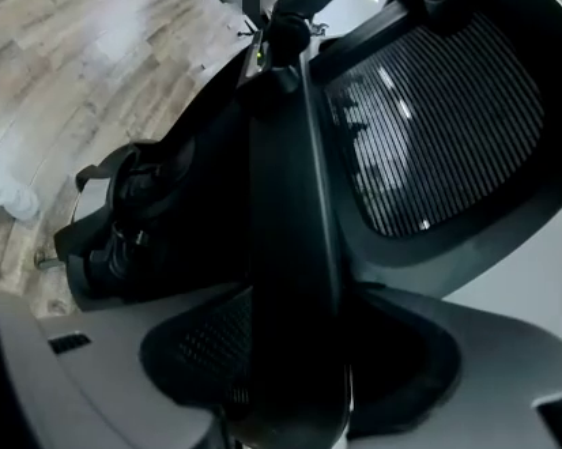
depth order pixel <157, 57> vs pixel <123, 129> - farther: Pixel <157, 57>
pixel <123, 129> distance from pixel <174, 113>: 0.411 m
pixel <157, 57> to pixel <113, 123> dist: 0.641 m
distance from camera to pixel <174, 113>: 1.153 m
farther from camera (pixel <113, 123> vs pixel <211, 26>): Pixel <211, 26>
pixel <176, 23> depth estimate: 1.090 m
